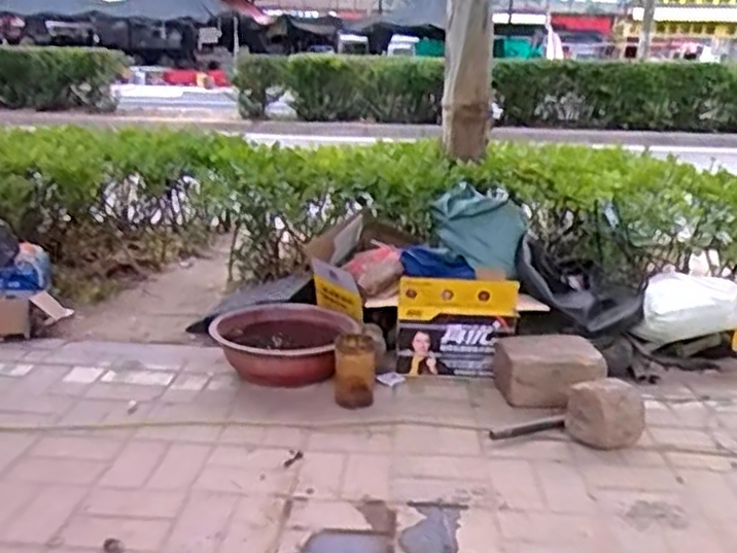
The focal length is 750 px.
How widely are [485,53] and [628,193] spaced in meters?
0.655

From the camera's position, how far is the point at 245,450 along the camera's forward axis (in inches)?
59.99

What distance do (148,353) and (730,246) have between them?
1.841m

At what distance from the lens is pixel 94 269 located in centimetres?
245.4

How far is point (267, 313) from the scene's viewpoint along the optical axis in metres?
1.919

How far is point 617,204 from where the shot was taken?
7.341 ft

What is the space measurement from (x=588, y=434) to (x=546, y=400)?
0.206 m

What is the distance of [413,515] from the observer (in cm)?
135.0

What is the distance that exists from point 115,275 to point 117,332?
424 millimetres

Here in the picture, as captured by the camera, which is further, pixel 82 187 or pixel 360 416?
pixel 82 187

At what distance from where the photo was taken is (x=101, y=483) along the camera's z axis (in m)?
1.386

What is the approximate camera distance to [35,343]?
1.842 metres

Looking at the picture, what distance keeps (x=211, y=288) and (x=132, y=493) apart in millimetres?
1236

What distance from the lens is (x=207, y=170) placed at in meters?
2.749

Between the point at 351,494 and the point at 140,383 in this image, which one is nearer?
the point at 351,494

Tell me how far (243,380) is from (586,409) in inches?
31.18

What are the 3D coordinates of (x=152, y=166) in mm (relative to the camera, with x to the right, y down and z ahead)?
(-688, -351, 2374)

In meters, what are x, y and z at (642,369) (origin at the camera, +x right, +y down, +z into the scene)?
(0.755, 0.255, 2.071)

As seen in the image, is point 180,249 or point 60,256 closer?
point 60,256

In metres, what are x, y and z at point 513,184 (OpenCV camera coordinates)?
(0.488, -0.309, 2.540)

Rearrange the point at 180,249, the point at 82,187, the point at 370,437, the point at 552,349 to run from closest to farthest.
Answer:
1. the point at 370,437
2. the point at 552,349
3. the point at 82,187
4. the point at 180,249

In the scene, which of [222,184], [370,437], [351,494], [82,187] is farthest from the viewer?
[222,184]

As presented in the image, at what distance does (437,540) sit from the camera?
1287mm
